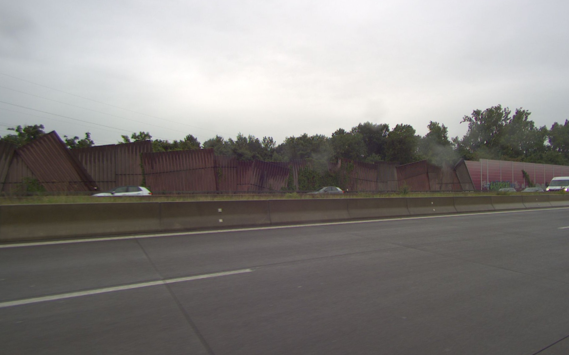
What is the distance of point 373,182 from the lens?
4273 cm

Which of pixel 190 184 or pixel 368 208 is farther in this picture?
pixel 190 184

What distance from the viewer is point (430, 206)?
15.3 m

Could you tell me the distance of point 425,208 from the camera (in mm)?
15183

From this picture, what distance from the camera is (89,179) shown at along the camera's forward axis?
26.5 m

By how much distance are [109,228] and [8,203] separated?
9.48 feet

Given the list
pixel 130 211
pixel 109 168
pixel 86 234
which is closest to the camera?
pixel 86 234

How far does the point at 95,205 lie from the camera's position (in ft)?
27.9

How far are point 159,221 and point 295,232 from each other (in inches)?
152

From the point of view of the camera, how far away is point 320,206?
12.2 meters

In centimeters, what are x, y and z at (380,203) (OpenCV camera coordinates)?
(413, 106, 1382)

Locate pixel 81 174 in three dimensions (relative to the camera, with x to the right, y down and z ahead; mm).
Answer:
(-16486, -227, 26194)

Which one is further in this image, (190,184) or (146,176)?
(190,184)

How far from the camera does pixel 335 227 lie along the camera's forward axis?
9943 mm

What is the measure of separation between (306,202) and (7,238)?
847cm

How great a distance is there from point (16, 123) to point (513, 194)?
39217mm

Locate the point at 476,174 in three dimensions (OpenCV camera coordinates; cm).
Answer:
(3313, -57, 5558)

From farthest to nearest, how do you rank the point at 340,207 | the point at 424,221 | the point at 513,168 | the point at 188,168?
the point at 513,168, the point at 188,168, the point at 340,207, the point at 424,221

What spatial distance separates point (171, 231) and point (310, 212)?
5.11 meters

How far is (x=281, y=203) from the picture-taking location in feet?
37.1

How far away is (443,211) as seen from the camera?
15.5 metres

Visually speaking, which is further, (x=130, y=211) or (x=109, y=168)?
(x=109, y=168)

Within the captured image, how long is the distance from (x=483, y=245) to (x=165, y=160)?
27.0 metres
